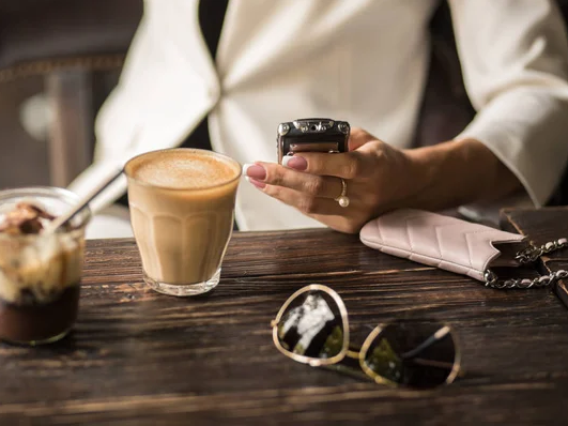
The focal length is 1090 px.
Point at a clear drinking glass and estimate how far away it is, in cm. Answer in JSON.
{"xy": [27, 267], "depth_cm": 69.2}
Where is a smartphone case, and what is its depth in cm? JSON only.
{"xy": [436, 241], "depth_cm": 84.7}
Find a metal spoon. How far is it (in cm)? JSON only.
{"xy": [80, 204], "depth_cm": 72.0}
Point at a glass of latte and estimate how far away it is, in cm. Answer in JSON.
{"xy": [182, 216], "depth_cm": 76.4}
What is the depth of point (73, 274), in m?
0.718
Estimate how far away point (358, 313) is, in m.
0.774
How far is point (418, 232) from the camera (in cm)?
86.1
